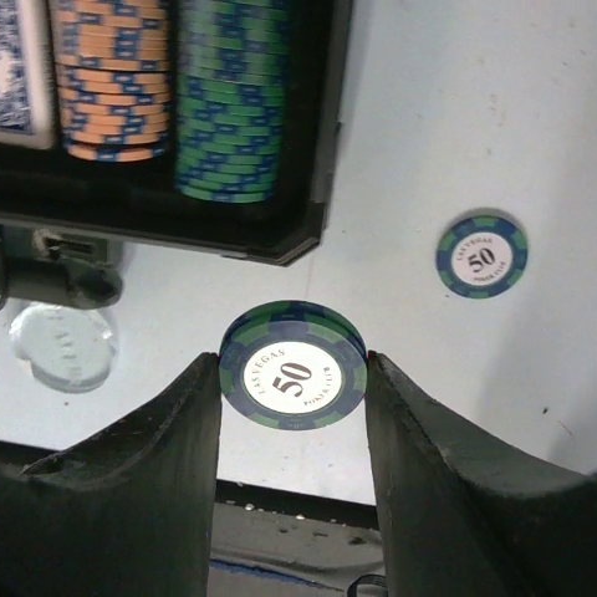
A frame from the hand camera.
Operator: width of the green-and-blue poker chip located at (x=480, y=254) (inches)?
Robot: 1.5
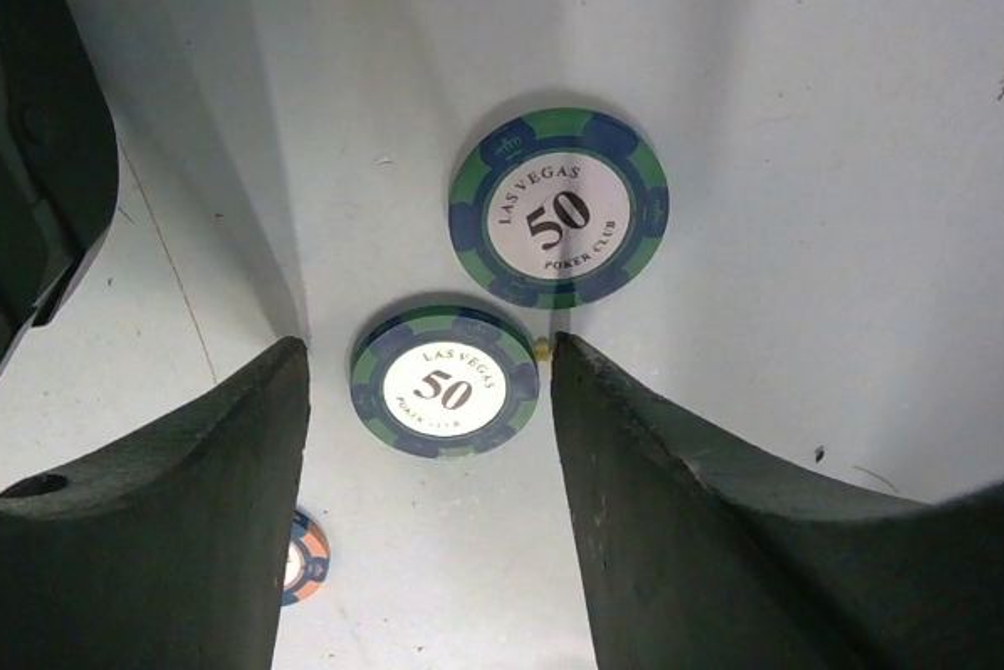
Operator: width of the blue-green chip located at (x=442, y=363) (inches)?
Robot: 1.6
